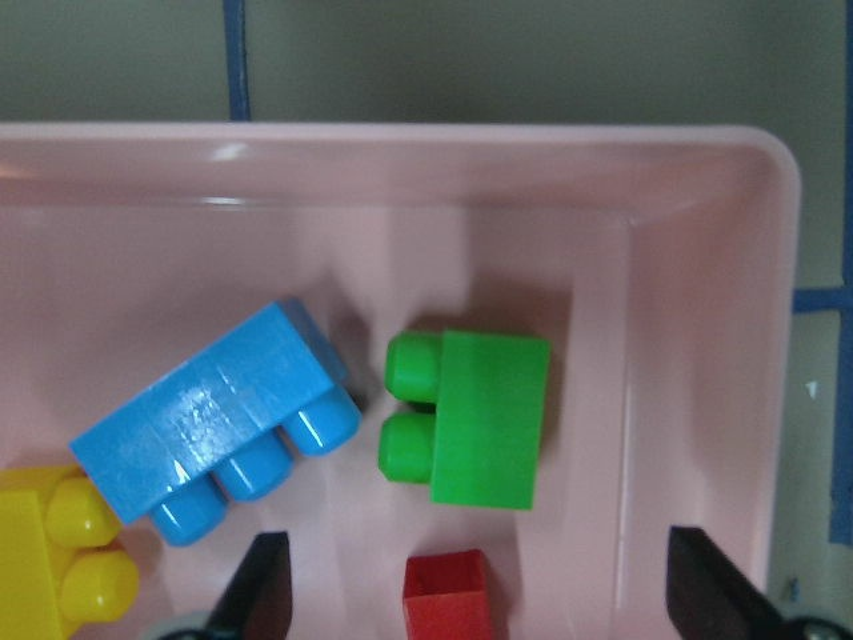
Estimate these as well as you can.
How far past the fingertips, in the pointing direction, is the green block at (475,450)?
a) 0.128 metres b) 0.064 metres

b

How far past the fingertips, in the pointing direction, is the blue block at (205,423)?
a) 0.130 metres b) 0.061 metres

b

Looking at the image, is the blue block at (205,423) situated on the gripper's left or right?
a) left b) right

a

